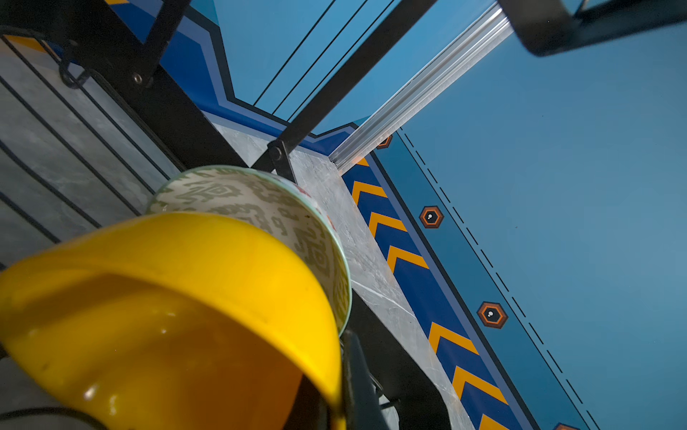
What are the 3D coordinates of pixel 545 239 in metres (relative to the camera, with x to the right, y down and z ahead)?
(0.357, 0.046, 0.410)

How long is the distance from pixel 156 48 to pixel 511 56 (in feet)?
1.773

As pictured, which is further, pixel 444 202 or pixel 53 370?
pixel 444 202

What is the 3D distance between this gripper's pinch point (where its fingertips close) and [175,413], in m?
0.080

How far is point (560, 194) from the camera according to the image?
0.401 m

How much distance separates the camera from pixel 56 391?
0.087 meters

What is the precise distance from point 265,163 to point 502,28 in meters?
0.510

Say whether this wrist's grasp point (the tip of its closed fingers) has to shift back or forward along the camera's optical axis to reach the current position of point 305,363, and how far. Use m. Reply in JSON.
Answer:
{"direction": "back", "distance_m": 0.036}

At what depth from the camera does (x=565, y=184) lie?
1.305 ft

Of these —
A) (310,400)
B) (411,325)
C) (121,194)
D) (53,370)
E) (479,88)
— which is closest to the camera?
(310,400)

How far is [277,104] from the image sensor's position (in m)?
0.372

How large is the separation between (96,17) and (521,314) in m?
0.624

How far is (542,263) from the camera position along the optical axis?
1.347 ft

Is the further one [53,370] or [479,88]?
[479,88]

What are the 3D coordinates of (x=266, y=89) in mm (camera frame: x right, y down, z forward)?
(-99, -159, 340)

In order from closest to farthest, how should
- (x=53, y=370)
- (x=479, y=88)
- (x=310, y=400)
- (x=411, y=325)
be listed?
(x=310, y=400) → (x=53, y=370) → (x=411, y=325) → (x=479, y=88)

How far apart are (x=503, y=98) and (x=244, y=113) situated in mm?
454

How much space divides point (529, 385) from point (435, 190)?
13.99 inches

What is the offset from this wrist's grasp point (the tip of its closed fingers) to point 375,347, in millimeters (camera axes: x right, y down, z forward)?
(36, 66, 125)

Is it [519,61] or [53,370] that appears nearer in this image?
[53,370]

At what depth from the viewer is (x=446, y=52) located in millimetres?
456

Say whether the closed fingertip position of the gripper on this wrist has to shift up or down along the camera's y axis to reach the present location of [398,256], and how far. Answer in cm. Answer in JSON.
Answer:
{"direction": "down", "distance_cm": 4.5}

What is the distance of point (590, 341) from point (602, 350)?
0.017m

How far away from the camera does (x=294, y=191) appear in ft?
0.379

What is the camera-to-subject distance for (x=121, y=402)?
0.100 metres

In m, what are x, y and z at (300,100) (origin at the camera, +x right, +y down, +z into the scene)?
(-0.058, -0.166, 0.391)

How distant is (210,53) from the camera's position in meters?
0.265
